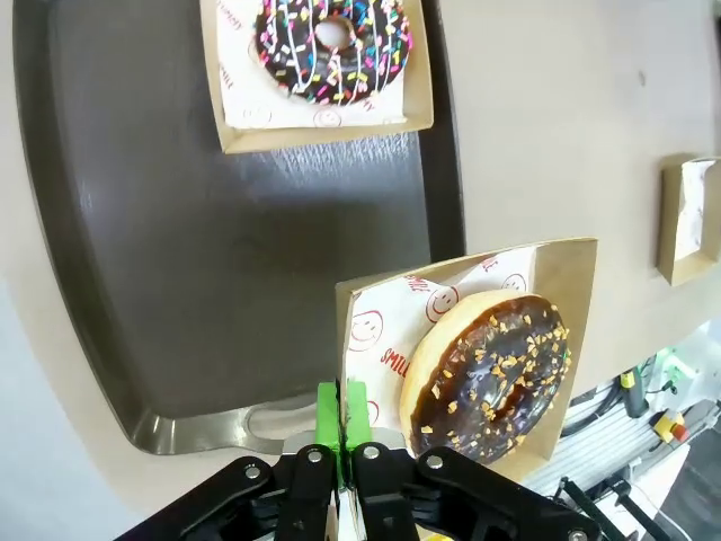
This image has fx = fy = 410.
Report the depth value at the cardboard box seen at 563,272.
19 cm.
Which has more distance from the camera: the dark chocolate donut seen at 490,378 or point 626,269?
Point 626,269.
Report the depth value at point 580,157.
33 cm.
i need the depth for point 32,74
19 cm.
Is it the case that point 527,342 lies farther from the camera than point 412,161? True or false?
False.
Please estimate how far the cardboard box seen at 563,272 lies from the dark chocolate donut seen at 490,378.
7 cm.
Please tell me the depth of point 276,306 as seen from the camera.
30 cm.
